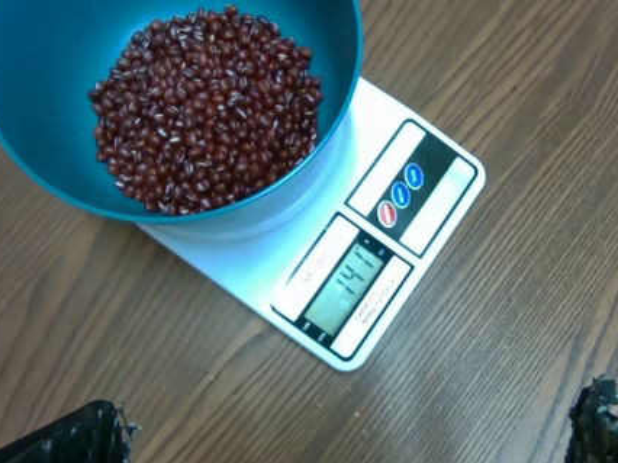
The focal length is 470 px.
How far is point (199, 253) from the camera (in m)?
0.265
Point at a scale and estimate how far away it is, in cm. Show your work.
Position in the image: (324, 253)
Opposite edges: (245, 302), (392, 99)
Size in the image = sqrt((392 - 245)**2 + (302 - 99)**2) = 251 px
Physical size ~ 15.0 cm
Depth = focal length * physical size / size in the image = 470 * 15.0 / 251 = 28.1 cm
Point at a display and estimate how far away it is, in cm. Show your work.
Position in the image: (343, 291)
Opposite edges: (319, 326), (369, 253)
Size in the image = sqrt((369 - 319)**2 + (326 - 253)**2) = 88 px
Physical size ~ 5.0 cm
Depth = focal length * physical size / size in the image = 470 * 5.0 / 88 = 26.7 cm
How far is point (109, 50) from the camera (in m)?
0.259
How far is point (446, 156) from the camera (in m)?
0.285
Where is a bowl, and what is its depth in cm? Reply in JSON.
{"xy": [50, 44], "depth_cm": 23.0}
